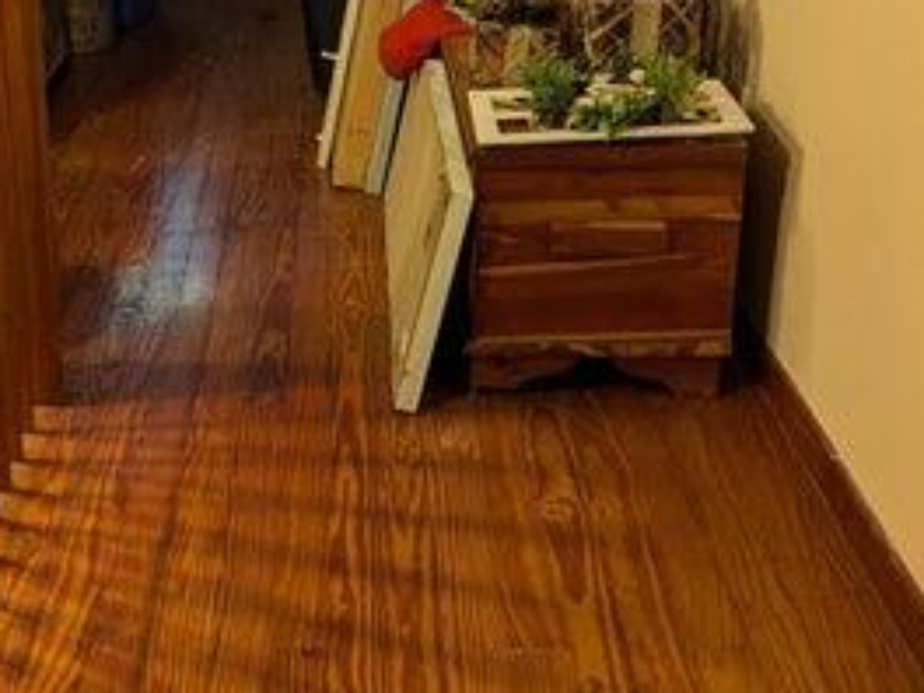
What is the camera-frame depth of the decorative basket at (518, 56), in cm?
292.0
